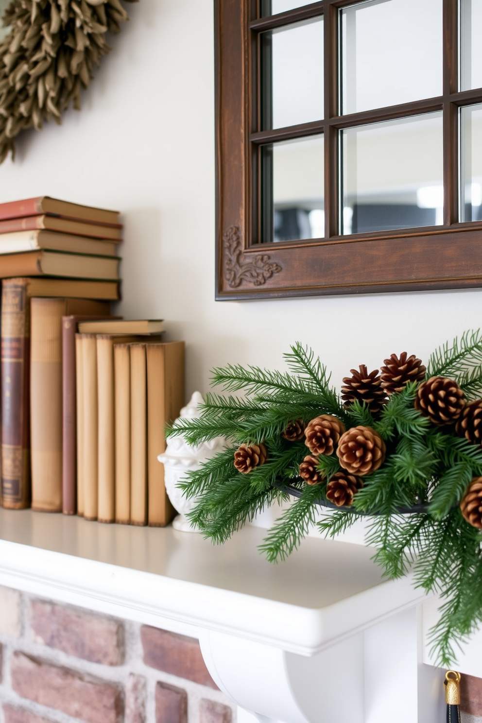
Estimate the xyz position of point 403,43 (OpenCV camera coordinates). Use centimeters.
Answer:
(17, -34, 73)

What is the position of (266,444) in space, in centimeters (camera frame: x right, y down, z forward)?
(2, 8, 63)

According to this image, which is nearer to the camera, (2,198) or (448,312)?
(448,312)

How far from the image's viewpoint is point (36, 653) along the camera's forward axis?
106 cm

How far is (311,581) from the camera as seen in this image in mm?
610

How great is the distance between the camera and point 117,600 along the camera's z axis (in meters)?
0.66

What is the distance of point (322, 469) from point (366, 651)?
1.04ft

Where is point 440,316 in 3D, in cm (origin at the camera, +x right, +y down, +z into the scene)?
(21, -5, 70)

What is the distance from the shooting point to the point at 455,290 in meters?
0.68

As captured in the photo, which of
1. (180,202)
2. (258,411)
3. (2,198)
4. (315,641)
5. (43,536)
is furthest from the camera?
(2,198)

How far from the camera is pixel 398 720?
723 millimetres

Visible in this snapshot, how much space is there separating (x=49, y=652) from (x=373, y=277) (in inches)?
30.2

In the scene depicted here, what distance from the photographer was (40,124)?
103cm

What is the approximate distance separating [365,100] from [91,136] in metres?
0.46

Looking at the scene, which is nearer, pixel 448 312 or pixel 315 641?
pixel 315 641

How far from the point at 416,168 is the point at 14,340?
0.54 metres

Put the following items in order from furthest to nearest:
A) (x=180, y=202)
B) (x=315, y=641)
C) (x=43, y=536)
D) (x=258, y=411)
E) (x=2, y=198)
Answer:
(x=2, y=198), (x=180, y=202), (x=43, y=536), (x=258, y=411), (x=315, y=641)

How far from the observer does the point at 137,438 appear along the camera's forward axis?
0.81 m

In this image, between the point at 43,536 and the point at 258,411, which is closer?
the point at 258,411

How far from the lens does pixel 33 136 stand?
110 centimetres

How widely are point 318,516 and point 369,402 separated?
0.69ft

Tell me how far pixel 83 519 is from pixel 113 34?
69 cm

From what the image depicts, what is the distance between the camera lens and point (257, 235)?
822mm
